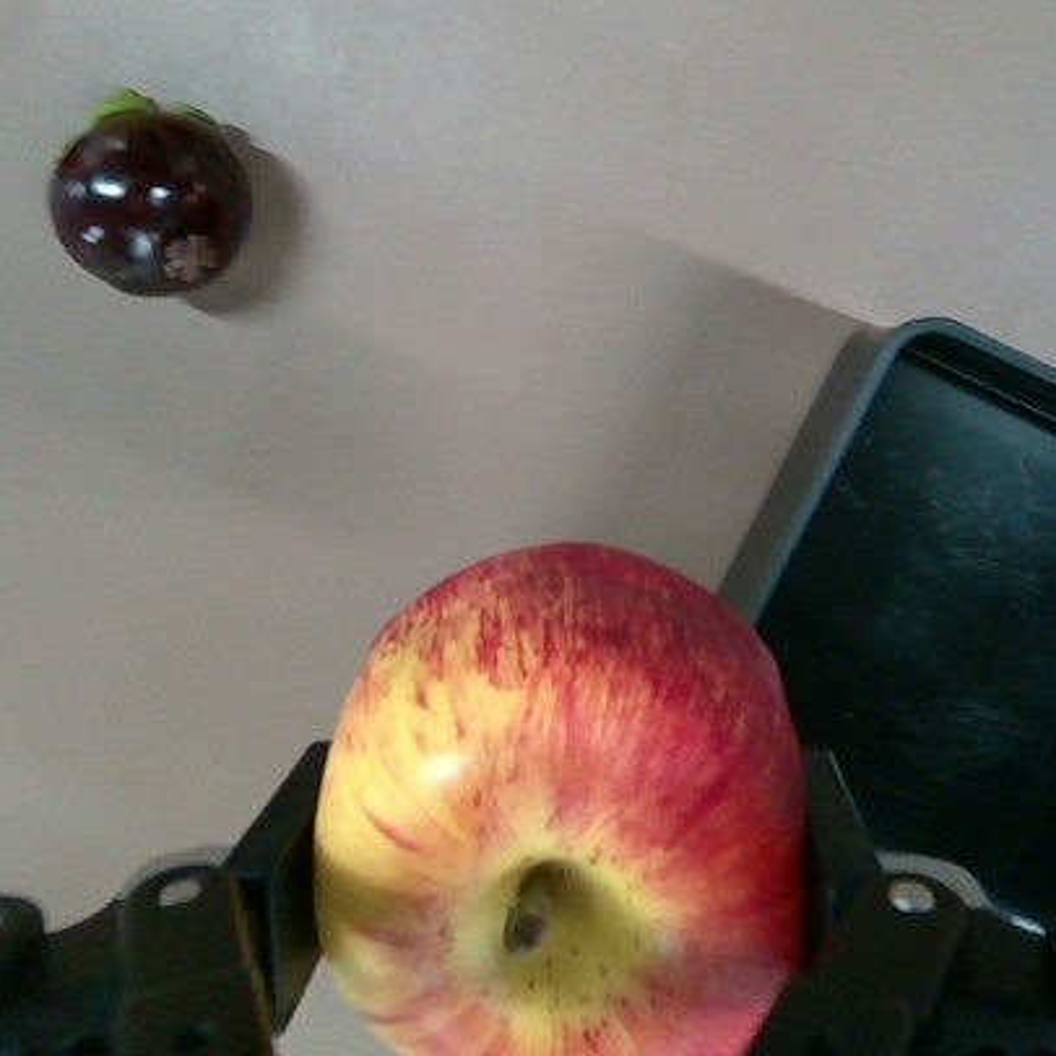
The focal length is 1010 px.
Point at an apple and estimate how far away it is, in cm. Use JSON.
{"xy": [557, 841], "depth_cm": 12.3}
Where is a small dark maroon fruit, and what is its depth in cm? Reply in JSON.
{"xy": [146, 196], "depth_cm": 30.9}
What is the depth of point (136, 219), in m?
0.31
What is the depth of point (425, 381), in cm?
36.7
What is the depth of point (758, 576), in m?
0.37
